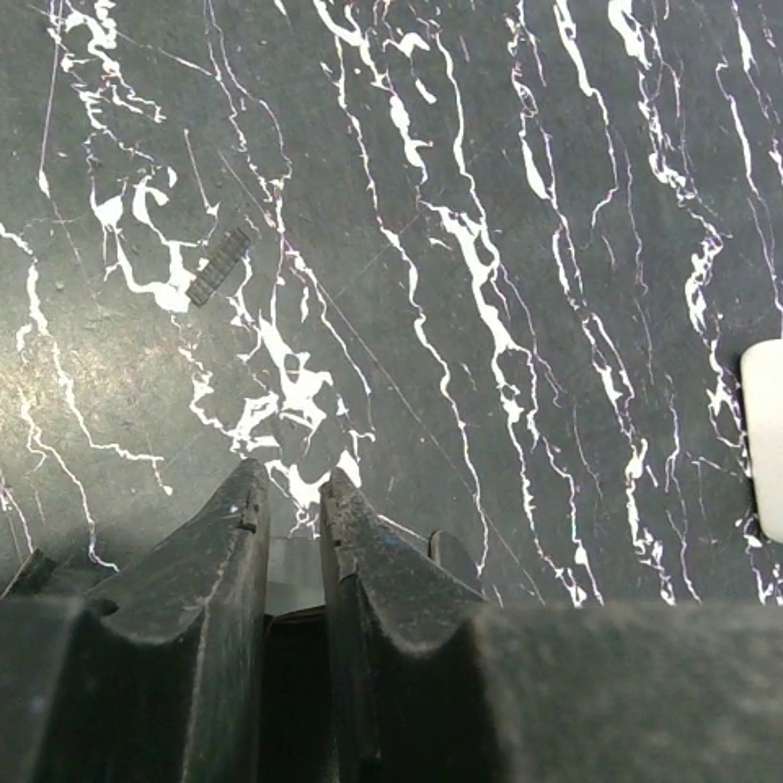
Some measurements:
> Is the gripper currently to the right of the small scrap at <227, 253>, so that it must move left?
Yes
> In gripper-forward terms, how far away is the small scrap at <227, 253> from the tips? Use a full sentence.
Along where the gripper points, the separation between its tips and the small scrap at <227, 253> is 0.097 metres.
